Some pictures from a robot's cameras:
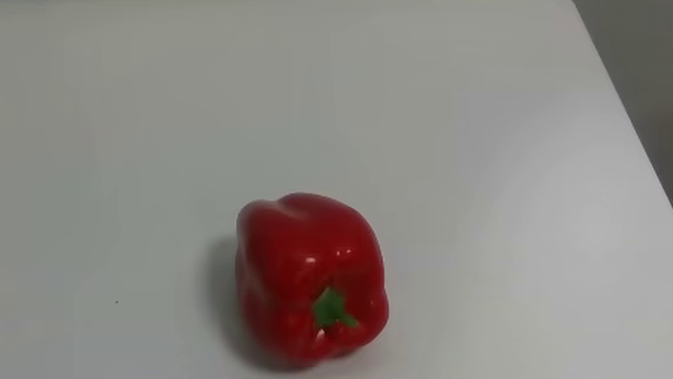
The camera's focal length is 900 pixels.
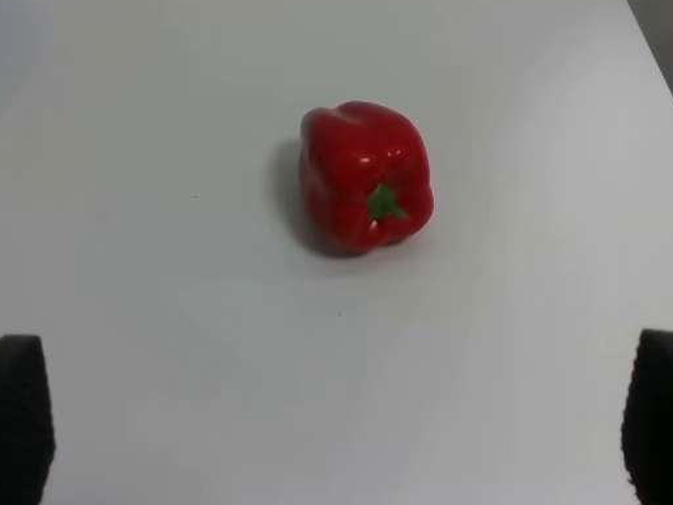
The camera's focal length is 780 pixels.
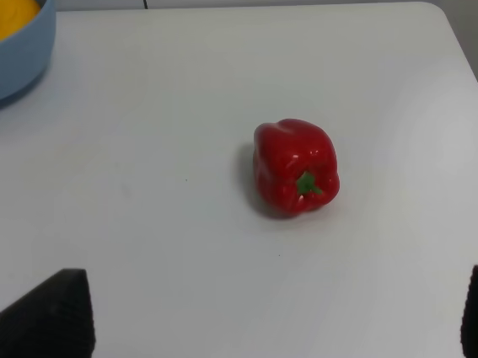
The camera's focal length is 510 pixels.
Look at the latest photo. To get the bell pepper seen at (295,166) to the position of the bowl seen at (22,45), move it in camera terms 9.9 inches to the left, 4.5 inches up and 2.3 inches forward.
